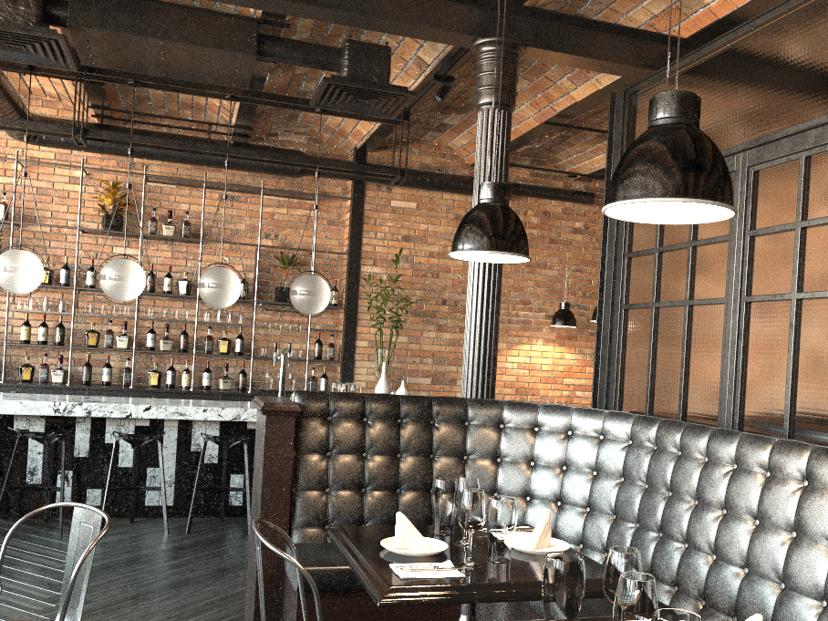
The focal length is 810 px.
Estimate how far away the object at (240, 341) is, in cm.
837.1
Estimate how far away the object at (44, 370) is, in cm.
780.0
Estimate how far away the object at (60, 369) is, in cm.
782.9
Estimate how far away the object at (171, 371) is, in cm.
817.0
